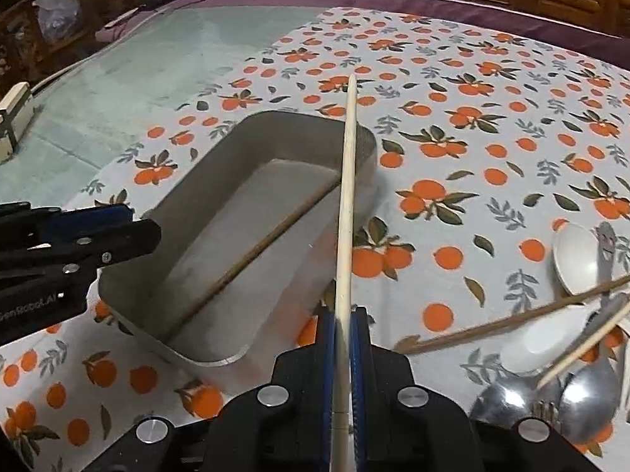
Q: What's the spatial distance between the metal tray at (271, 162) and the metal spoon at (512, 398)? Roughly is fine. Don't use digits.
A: Two hundred seventy-nine millimetres.
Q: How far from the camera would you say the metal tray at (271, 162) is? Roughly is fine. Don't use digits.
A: Three hundred fifty-three millimetres.
